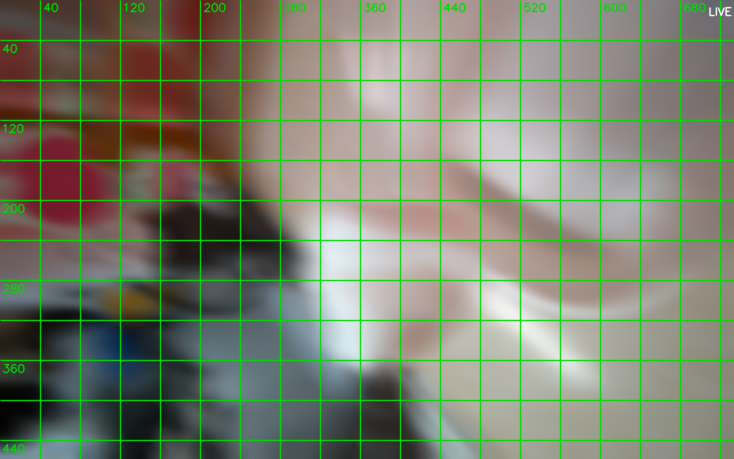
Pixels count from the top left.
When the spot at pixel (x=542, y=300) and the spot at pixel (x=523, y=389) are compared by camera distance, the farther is the spot at pixel (x=523, y=389).
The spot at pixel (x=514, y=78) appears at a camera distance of 8 inches.
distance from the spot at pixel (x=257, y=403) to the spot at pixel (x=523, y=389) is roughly 20 inches
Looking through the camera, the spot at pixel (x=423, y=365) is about 12 inches away.
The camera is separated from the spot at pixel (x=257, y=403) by 22 inches.
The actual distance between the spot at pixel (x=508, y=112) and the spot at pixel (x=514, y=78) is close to 1 inch.
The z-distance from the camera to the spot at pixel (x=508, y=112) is 8 inches.
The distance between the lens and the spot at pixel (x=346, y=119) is 12 inches.
